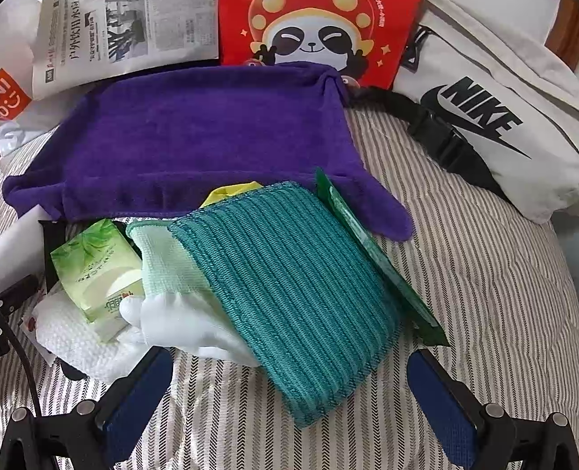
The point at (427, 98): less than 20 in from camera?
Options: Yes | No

Yes

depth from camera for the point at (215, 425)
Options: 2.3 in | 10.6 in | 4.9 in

4.9 in

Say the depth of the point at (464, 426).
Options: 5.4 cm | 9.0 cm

5.4 cm

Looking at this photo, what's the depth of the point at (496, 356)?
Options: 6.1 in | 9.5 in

6.1 in

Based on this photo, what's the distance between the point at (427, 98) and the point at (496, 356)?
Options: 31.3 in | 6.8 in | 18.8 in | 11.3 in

11.3 in

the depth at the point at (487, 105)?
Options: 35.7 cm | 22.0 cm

22.0 cm

